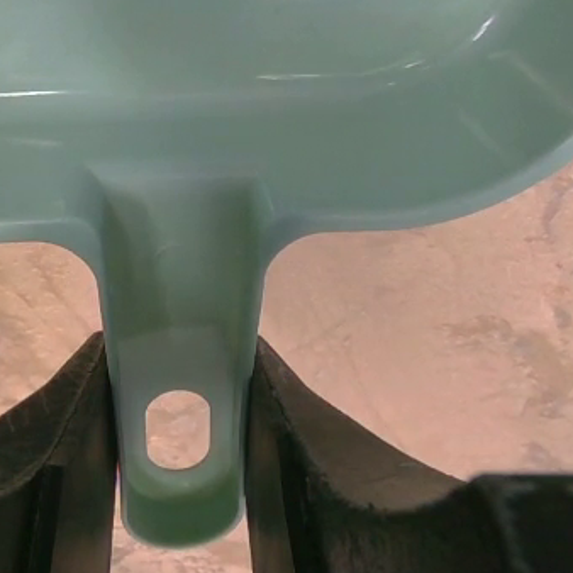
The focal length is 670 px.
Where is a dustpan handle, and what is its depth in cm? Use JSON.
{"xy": [183, 265], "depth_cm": 11.3}
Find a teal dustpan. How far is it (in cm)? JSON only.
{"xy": [165, 63], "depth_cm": 12.3}
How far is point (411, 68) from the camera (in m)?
0.122
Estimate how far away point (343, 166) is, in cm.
11.4
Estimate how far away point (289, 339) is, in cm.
22.9
